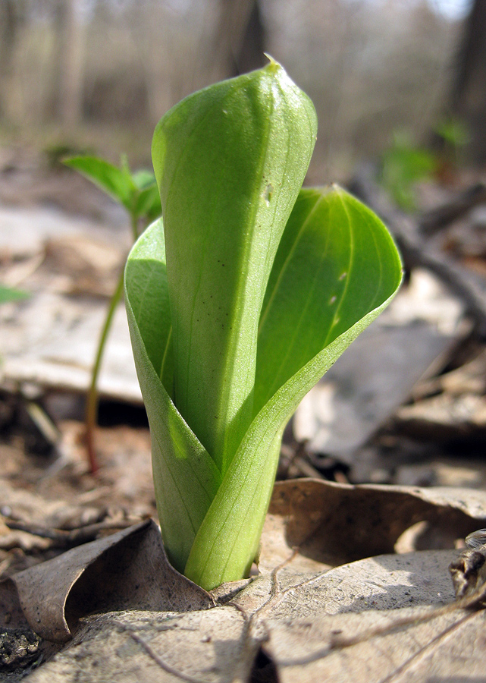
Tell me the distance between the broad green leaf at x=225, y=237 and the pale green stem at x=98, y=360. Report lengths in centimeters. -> 8.9 cm
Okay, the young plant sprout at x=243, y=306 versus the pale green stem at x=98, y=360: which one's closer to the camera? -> the young plant sprout
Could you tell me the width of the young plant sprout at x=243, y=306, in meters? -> 0.043 m
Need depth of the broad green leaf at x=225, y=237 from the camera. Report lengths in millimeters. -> 131 mm
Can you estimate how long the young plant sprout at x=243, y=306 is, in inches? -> 3.7 in
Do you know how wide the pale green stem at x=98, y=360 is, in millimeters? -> 2 mm
